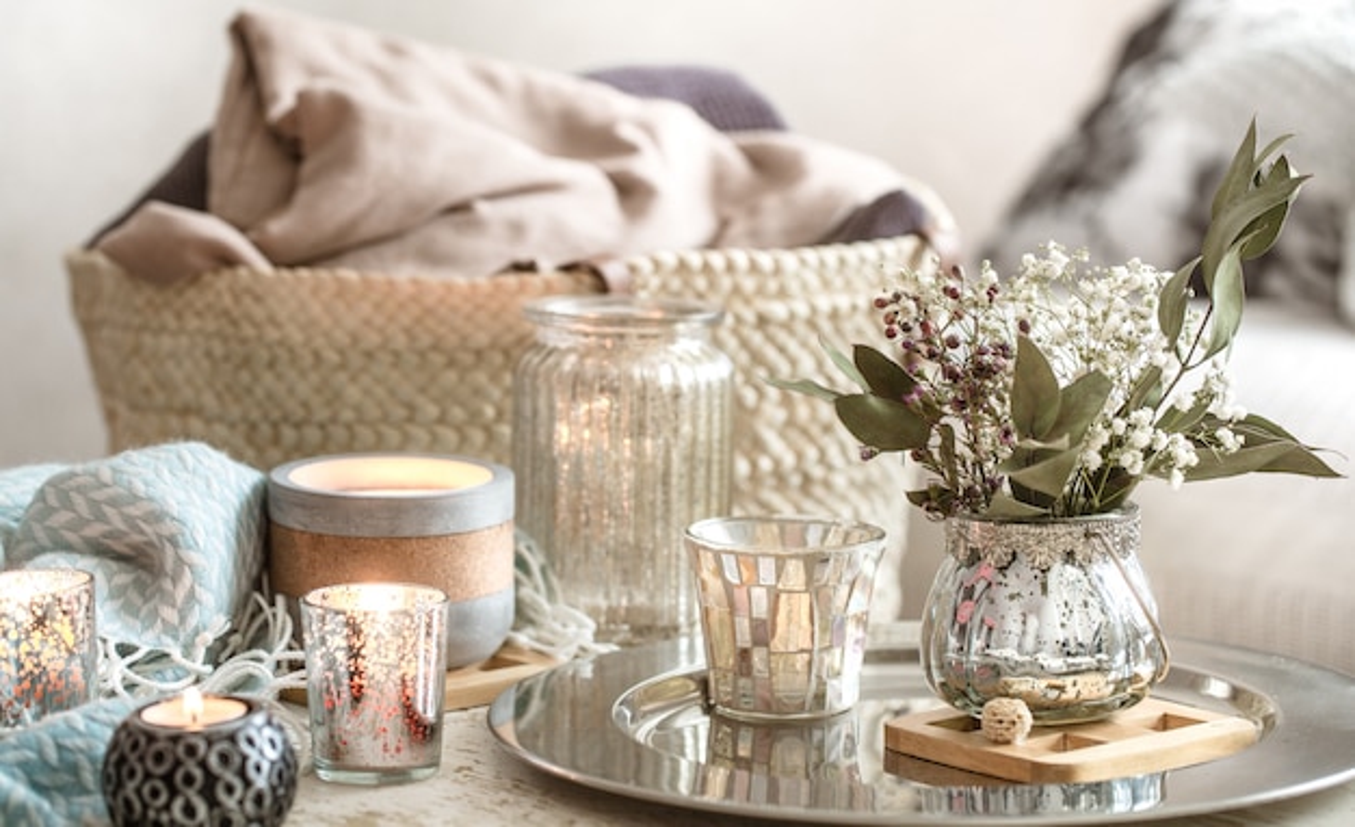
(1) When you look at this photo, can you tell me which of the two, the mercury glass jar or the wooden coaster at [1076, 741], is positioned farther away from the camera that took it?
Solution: My answer is the mercury glass jar.
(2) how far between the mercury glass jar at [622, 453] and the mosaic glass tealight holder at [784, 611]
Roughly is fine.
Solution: I get 0.2 m.
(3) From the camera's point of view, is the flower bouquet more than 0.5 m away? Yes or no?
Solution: yes
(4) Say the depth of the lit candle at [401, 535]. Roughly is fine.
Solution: That's 1.2 m.
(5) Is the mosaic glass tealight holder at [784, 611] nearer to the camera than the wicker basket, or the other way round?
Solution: The mosaic glass tealight holder sits closer.
